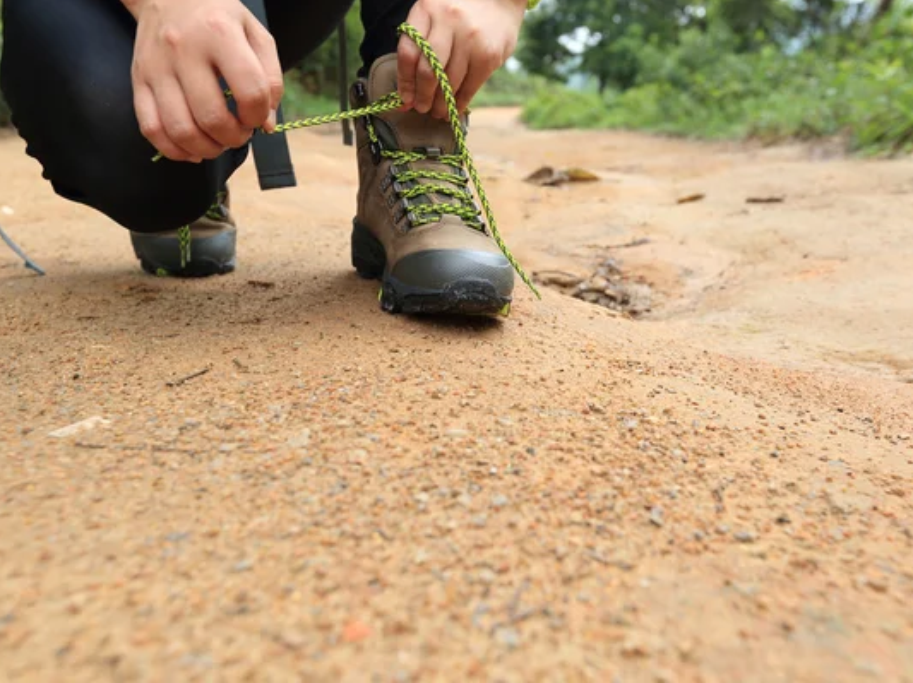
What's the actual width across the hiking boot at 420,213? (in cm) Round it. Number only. 9
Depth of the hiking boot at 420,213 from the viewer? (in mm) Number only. 739
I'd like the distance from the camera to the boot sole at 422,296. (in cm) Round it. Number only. 69
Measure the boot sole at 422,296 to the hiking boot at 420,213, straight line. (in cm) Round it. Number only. 8
